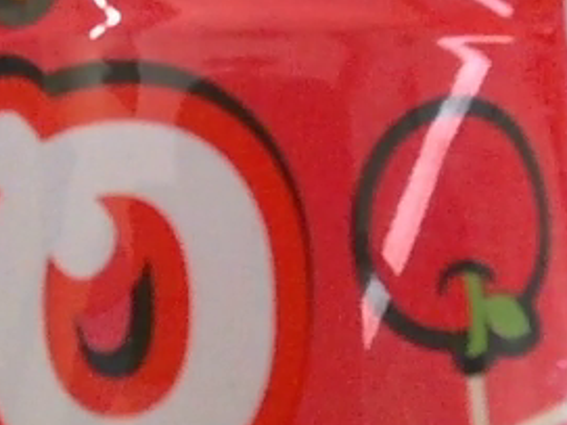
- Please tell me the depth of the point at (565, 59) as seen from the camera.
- About 6.6 centimetres.
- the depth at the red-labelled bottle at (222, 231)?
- 5.6 centimetres or so.
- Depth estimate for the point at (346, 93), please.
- Maybe 5.8 centimetres.
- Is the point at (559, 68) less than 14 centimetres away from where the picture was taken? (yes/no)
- Yes
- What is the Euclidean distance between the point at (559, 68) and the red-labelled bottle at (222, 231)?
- Roughly 3.0 centimetres in a straight line.
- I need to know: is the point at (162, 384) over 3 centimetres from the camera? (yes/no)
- Yes
